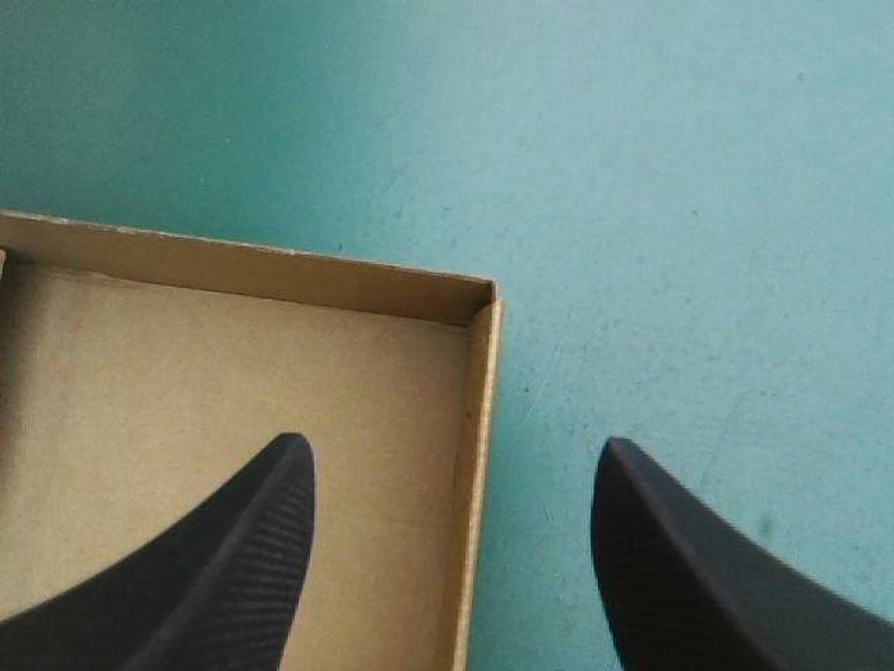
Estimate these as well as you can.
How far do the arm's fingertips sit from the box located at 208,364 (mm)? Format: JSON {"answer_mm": 227}
